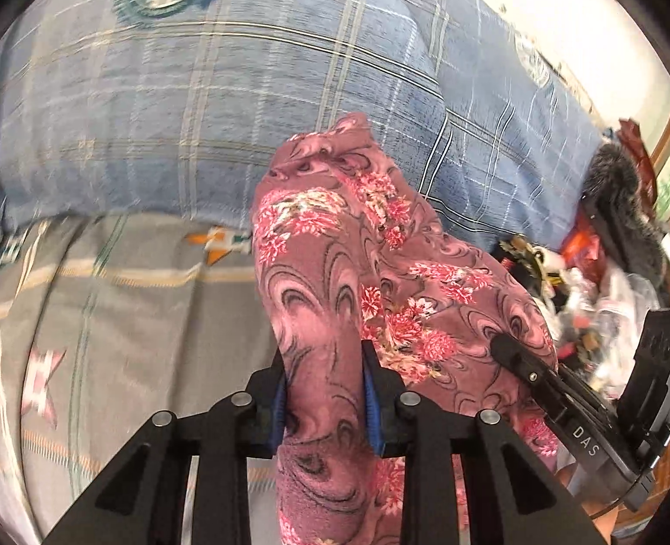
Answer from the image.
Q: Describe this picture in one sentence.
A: A black gripper holds up a pink floral cloth in front of a blue plaid cushion-like item and a grey patterned sheet, with a pile of assorted items on the right.
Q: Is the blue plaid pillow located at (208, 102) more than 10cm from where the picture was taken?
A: Yes.
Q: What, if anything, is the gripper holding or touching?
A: The gripper is holding a pink floral cloth between its jaws.
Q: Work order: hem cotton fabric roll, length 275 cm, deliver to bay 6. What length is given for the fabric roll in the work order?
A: The fabric roll's length is given as 275 cm.
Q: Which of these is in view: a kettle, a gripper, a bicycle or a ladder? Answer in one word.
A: Gripper
